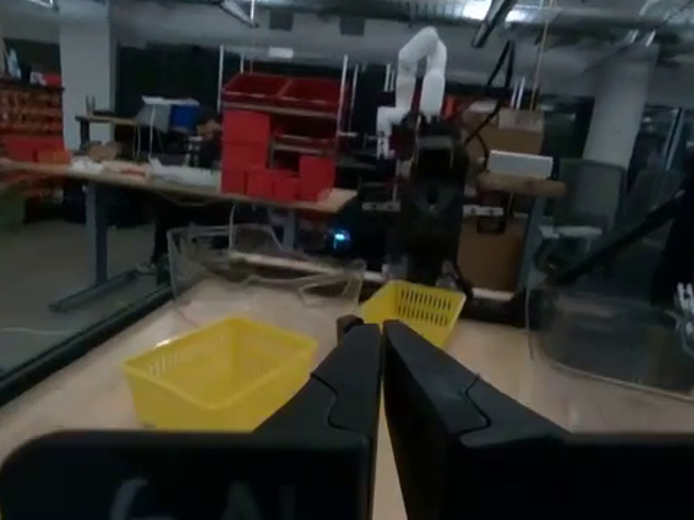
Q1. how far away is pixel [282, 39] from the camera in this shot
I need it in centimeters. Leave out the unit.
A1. 400.2

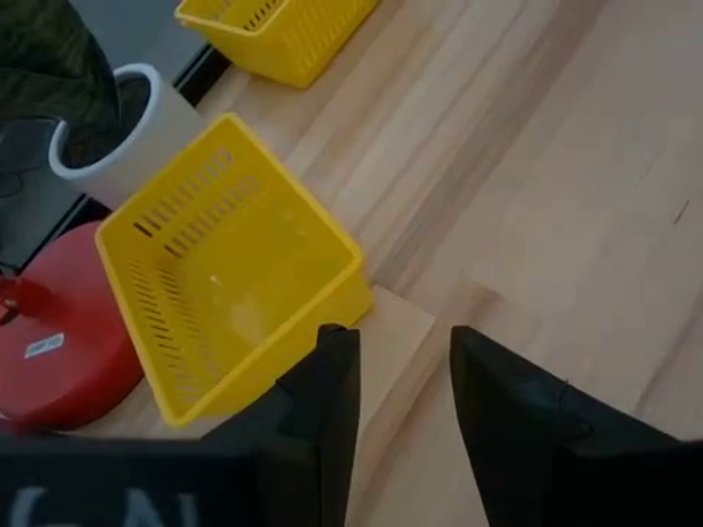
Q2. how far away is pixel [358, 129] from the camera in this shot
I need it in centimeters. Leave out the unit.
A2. 32.2

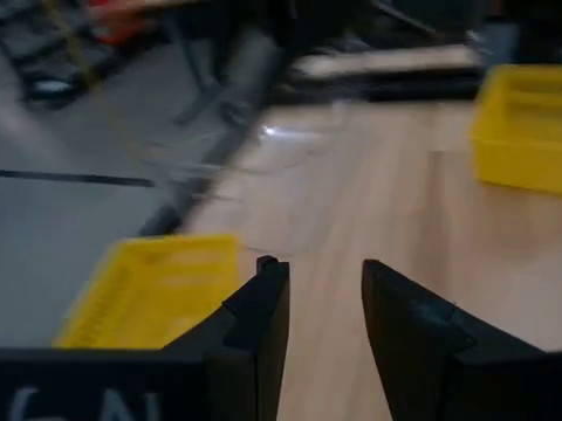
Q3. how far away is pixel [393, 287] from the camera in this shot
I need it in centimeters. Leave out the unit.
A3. 8.4

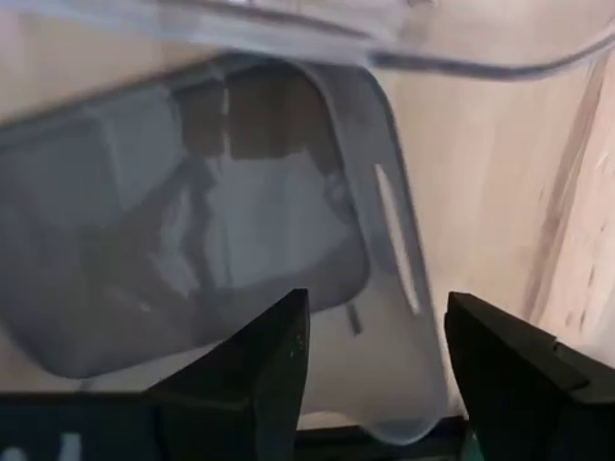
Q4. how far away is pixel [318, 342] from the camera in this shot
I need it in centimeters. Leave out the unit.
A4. 23.0

